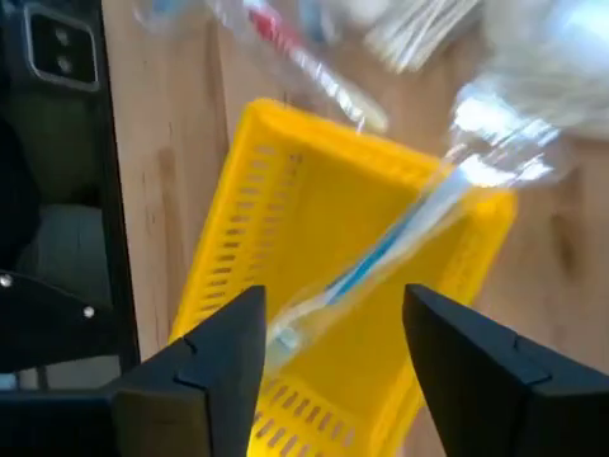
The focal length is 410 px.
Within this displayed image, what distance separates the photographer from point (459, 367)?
2.98 inches

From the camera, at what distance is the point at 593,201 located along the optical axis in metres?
0.17

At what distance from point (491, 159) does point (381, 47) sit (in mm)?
70

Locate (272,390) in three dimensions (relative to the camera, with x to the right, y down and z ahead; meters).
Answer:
(-0.017, 0.086, 0.219)

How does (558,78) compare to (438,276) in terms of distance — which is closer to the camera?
(558,78)

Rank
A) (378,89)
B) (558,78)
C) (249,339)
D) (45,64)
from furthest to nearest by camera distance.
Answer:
(45,64)
(378,89)
(558,78)
(249,339)

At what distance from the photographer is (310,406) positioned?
0.21m

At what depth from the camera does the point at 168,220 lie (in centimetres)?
27.0

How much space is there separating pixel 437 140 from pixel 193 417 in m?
0.17

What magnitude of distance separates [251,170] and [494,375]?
14.3cm

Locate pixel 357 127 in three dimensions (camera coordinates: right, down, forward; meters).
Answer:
(0.026, -0.050, 0.202)

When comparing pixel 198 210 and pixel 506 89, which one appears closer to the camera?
pixel 506 89

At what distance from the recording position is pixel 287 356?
0.20 m

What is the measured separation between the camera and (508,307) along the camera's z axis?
0.18m

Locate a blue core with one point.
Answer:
[363, 267]

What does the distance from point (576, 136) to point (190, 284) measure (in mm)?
175

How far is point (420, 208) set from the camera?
0.480 ft

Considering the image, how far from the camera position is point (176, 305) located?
0.27 metres
